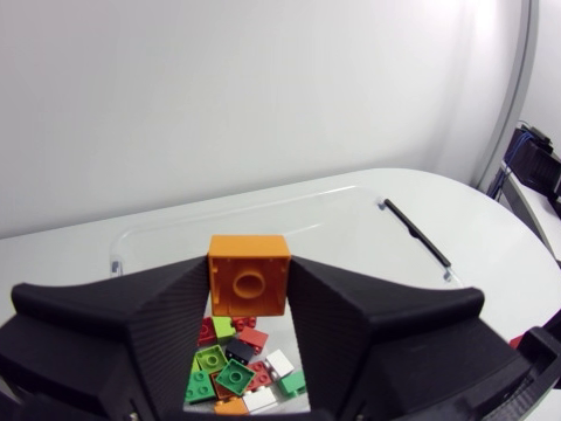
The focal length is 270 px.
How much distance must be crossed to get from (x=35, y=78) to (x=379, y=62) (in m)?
0.682

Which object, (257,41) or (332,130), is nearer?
(257,41)

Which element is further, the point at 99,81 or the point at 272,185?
the point at 272,185

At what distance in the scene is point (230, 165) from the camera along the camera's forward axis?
51.6cm

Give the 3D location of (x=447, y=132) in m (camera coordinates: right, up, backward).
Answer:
(0.651, 0.279, -0.844)

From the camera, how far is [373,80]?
540 millimetres

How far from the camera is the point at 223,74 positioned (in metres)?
0.392

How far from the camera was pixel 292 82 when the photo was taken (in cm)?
46.0

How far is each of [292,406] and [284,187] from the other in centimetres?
43.9

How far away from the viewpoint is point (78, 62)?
0.261 meters

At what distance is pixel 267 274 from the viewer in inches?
3.81

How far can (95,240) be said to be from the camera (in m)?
0.392

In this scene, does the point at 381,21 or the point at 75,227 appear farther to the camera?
the point at 381,21

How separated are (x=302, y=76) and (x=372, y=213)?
0.312 metres

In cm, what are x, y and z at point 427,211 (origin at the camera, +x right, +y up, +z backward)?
(36.8, -0.8, -59.1)

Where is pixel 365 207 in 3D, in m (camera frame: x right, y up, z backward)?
(0.100, 0.002, -0.300)

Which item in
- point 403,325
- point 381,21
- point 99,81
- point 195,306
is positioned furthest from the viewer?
point 381,21

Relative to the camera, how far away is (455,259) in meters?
0.473

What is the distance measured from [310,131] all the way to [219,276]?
50.6 cm

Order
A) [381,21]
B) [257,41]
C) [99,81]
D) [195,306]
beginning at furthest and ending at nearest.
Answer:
1. [381,21]
2. [257,41]
3. [99,81]
4. [195,306]

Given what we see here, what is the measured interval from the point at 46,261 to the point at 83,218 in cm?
12.6

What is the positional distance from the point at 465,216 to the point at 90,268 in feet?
2.798

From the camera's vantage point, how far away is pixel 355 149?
658mm
